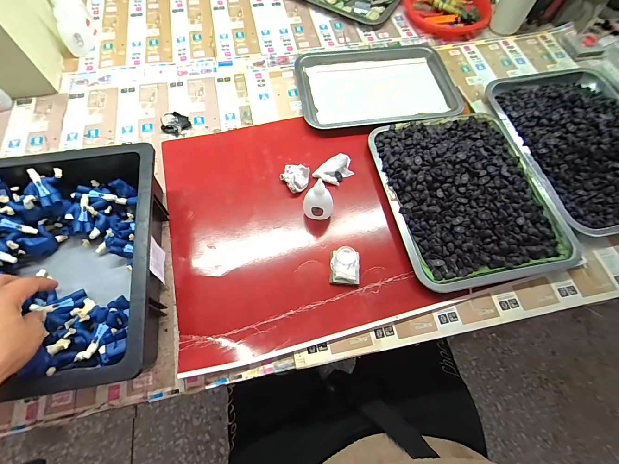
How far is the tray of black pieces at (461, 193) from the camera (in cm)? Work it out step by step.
Edge pixels: (443, 117), (502, 282)
Real size ≈ 29.4 cm
Size in the image = √((502 - 443)² + (282 - 117)²) = 175 px
Focal length ≈ 300 px
Distance from the camera = focal length × real size / size in the image = 300 × 29.4 / 175 = 50.4 cm
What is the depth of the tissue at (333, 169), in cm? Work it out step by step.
Edge pixels: (314, 177), (347, 154)
Real size ≈ 7.0 cm
Size in the image = √((347 - 314)² + (177 - 154)²) = 40 px
Distance from the camera = focal length × real size / size in the image = 300 × 7.0 / 40 = 52.5 cm
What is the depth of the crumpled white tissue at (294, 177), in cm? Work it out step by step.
Edge pixels: (279, 177), (309, 177)
Real size ≈ 5.0 cm
Size in the image = 309 - 279 = 30 px
Distance from the camera = focal length × real size / size in the image = 300 × 5.0 / 30 = 50.0 cm
